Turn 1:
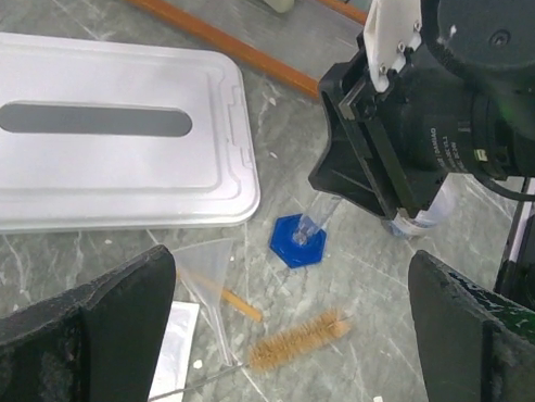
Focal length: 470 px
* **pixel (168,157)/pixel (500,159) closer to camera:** Pixel (500,159).
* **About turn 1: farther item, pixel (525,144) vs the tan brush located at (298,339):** The tan brush located at (298,339).
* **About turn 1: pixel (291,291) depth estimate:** 432 millimeters.
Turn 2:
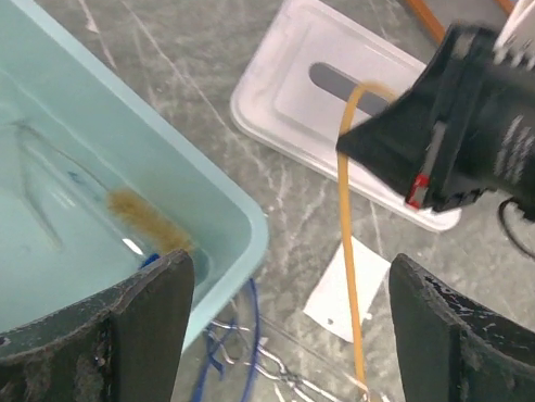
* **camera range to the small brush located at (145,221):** 385 millimeters.
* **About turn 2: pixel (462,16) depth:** 666 millimeters.
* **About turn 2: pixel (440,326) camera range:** 88 millimeters.
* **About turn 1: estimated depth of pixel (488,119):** 203 millimeters.
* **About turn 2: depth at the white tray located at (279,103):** 508 millimeters.
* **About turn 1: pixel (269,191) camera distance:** 481 millimeters.
